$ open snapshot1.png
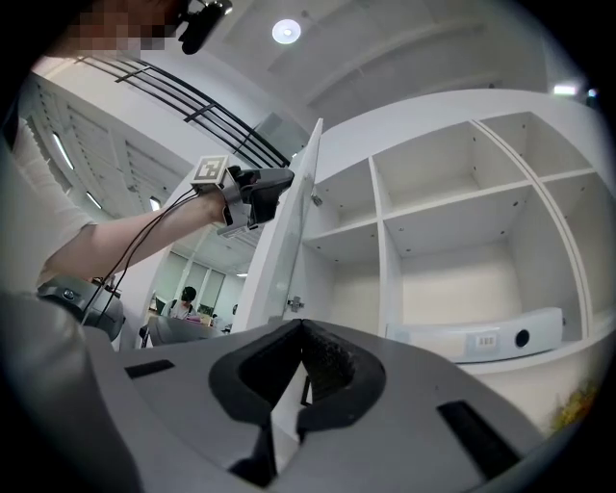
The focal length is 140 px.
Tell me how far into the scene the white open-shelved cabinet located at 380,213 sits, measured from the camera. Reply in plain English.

34.2 cm, roughly.

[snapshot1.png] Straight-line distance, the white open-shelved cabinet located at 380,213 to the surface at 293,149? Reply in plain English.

roughly 366.7 cm

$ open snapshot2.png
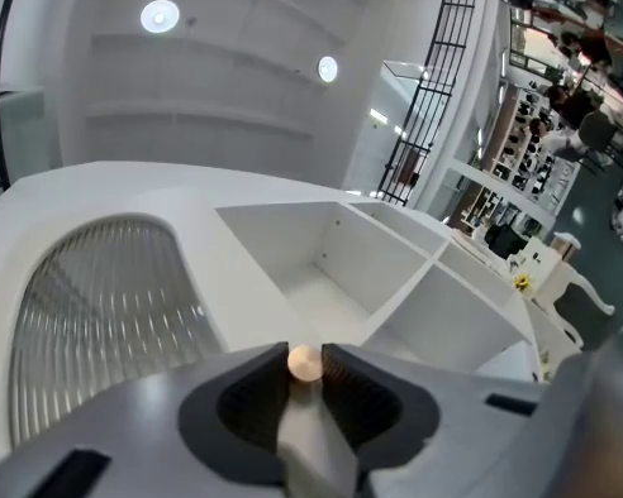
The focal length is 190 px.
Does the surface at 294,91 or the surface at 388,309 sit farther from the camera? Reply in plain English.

Farther: the surface at 294,91

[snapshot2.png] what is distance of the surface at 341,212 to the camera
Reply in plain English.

Looks like 56.2 cm.

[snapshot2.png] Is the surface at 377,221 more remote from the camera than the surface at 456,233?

no

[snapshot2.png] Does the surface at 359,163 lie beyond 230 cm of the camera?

yes

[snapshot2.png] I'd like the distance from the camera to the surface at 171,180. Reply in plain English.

100.1 cm or so.

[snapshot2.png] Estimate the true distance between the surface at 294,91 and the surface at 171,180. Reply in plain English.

Estimated: 409.1 cm.

